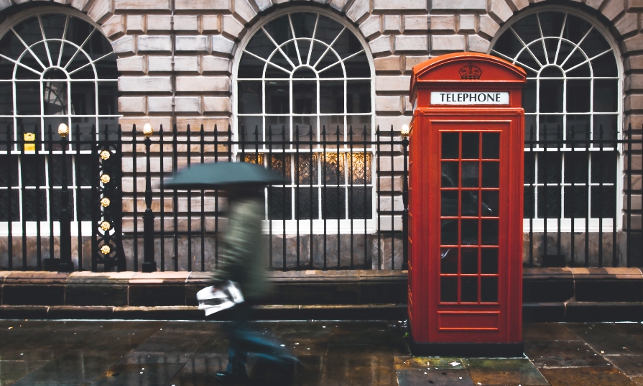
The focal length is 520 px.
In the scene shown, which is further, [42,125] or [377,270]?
[42,125]

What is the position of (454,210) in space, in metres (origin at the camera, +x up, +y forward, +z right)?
(-0.16, 4.75, 1.22)

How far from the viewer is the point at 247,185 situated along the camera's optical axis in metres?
4.04

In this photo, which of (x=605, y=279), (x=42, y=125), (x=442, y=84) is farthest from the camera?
(x=42, y=125)

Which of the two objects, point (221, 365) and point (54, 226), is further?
point (54, 226)

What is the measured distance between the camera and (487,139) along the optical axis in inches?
184

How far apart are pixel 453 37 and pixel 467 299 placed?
15.6ft

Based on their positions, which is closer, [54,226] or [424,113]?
[424,113]

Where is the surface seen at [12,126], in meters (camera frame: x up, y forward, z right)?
(1.08, 8.55, -5.03)

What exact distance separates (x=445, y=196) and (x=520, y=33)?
16.5 feet

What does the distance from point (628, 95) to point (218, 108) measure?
6497mm

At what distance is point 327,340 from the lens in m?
5.50

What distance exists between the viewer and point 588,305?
6098 mm

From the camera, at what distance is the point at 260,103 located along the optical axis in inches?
332

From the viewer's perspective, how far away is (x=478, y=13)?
807cm

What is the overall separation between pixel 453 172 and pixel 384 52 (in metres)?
3.95

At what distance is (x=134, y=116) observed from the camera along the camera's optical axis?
8185mm

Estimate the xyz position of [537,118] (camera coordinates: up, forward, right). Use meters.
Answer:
(1.19, 8.27, 3.46)

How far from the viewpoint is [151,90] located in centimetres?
814

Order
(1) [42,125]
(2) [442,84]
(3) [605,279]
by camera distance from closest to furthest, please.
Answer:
(2) [442,84], (3) [605,279], (1) [42,125]

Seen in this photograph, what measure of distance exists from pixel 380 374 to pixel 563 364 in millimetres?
1722

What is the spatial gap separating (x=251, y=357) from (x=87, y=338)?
1.96 metres

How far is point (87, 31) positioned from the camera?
8549 millimetres
